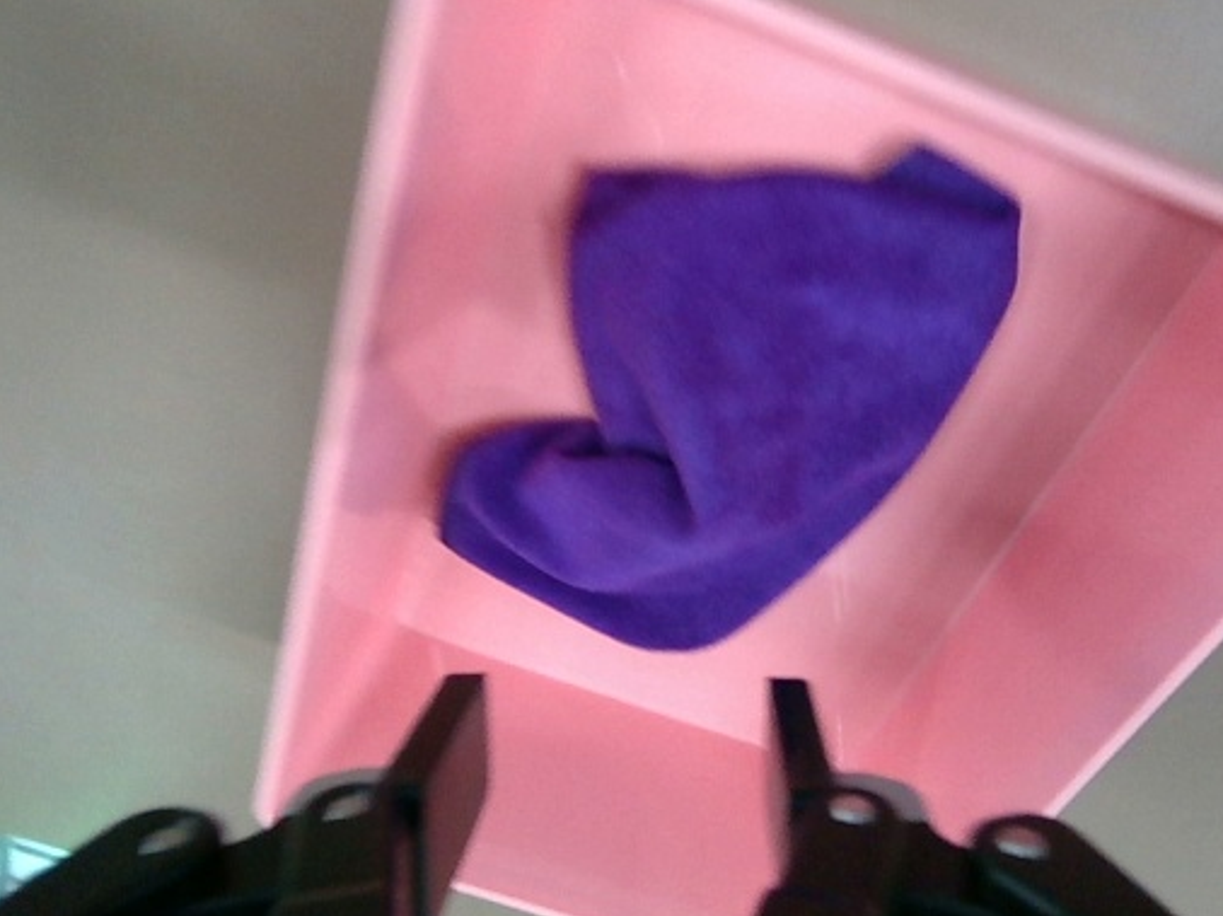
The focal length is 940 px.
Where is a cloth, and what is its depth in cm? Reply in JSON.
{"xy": [781, 325], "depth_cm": 29.5}
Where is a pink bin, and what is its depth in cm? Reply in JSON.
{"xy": [1207, 370], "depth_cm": 28.2}
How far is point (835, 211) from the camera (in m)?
0.29
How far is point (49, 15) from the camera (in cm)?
29.3
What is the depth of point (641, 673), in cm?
41.4
